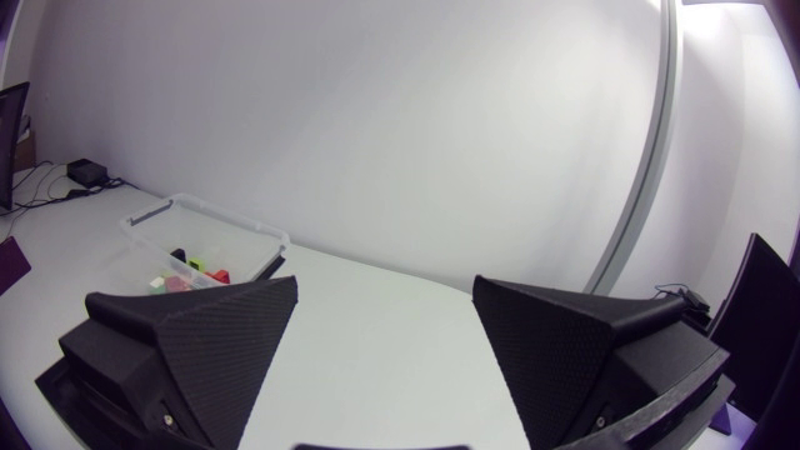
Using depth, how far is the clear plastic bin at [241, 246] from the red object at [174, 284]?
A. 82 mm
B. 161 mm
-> B
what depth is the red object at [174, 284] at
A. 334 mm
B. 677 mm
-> A
